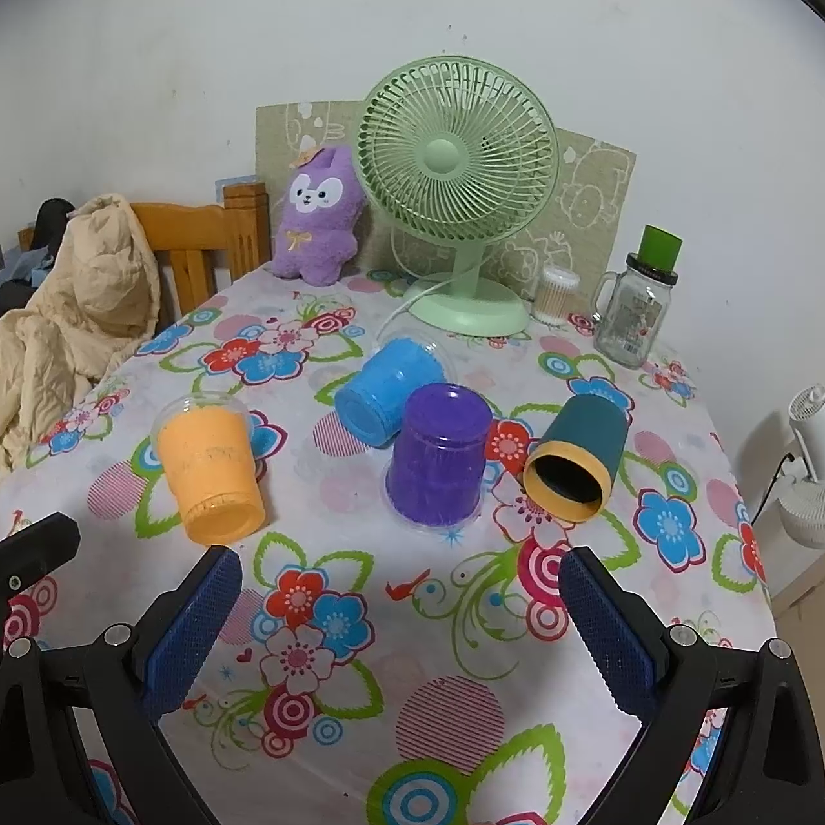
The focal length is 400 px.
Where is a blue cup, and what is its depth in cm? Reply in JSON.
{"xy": [371, 400], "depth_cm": 28.4}
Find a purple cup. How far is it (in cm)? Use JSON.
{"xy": [436, 470], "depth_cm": 23.2}
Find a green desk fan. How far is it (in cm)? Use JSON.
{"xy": [458, 152], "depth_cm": 29.7}
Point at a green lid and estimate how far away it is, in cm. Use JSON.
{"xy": [658, 248], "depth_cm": 36.3}
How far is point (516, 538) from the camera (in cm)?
26.4
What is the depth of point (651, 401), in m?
0.41
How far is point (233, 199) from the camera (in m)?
0.54
